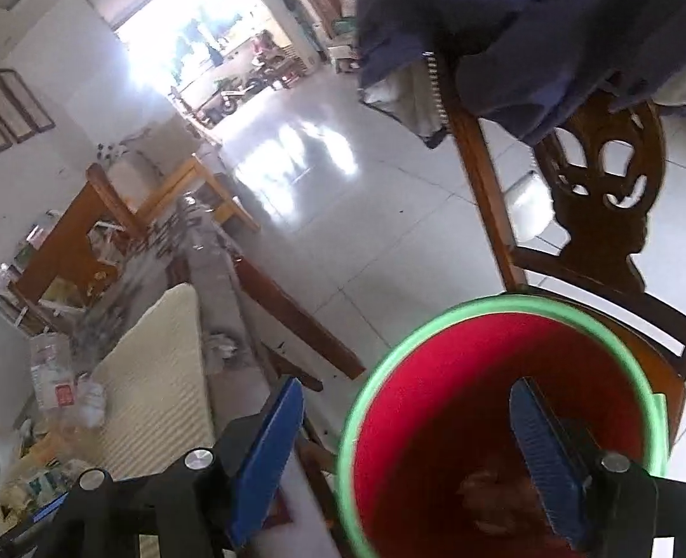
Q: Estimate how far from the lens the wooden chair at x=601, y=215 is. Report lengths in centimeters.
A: 37.1 cm
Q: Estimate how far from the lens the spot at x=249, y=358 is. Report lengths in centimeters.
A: 36.6 cm
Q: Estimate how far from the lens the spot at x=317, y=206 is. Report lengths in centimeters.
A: 208.3 cm
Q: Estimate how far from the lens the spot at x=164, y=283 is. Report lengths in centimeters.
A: 54.6 cm
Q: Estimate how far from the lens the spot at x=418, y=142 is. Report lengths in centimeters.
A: 196.4 cm
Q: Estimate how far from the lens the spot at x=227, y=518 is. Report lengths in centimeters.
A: 6.6 cm
